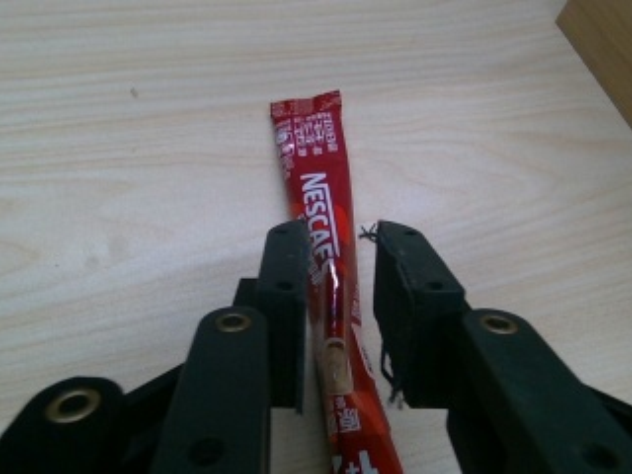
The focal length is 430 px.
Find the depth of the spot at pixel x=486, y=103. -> around 17.9 cm
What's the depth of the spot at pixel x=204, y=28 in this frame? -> around 18.8 cm
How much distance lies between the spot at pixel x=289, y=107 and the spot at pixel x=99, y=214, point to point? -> around 7.7 cm
